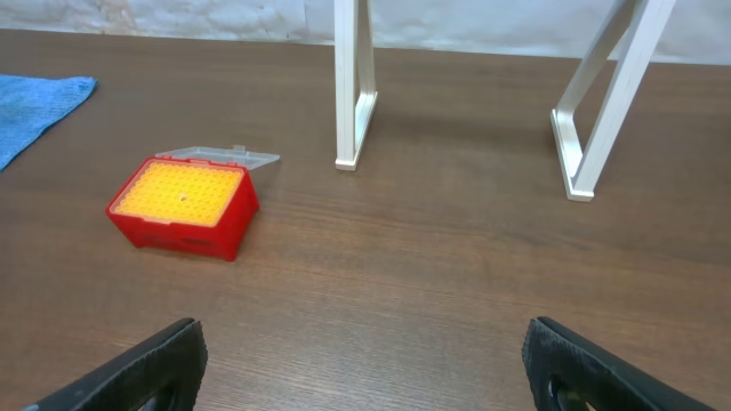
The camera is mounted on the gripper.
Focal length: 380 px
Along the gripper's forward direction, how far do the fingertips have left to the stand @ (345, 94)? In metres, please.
roughly 0.360 meters
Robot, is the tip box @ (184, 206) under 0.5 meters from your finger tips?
yes
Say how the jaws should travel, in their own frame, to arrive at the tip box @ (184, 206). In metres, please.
0.185 meters to the left; 0.102 meters down; 0.254 meters forward
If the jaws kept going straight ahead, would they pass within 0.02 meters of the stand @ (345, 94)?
no
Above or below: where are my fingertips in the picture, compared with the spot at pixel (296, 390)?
above
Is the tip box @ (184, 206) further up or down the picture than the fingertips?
up
